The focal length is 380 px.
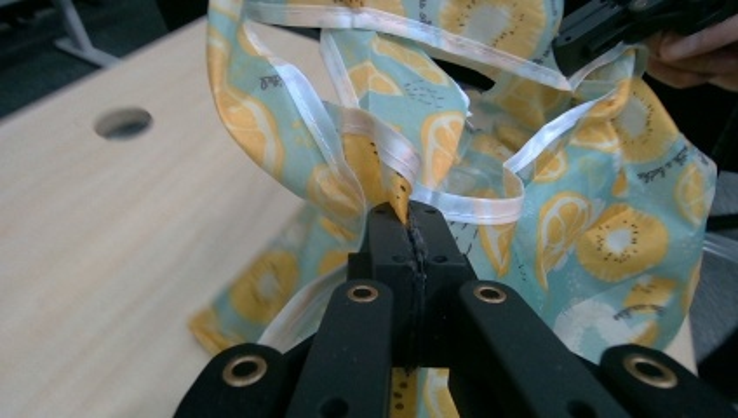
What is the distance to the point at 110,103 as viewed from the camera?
14.83 inches

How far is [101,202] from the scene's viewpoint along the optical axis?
29.9 centimetres

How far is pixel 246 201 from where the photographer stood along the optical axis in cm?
31.7

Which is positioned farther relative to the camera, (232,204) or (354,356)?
(232,204)

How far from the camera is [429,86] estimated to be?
0.511 ft

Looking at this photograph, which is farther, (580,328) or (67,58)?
(67,58)

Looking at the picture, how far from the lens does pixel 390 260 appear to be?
83 millimetres

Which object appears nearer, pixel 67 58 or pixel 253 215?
pixel 253 215

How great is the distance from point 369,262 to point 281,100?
7.4cm

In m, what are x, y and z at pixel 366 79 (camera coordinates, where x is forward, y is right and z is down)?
(0.147, -0.001, -0.051)

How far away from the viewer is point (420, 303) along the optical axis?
0.270ft

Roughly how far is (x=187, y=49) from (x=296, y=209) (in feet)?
0.941

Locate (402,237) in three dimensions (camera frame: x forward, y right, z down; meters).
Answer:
(0.094, 0.008, 0.007)

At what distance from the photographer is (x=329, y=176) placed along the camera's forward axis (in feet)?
0.430

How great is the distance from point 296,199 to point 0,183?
0.234 metres

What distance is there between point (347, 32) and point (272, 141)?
0.060m

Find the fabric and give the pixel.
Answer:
(538, 216)

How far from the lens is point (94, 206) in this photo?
0.972 ft
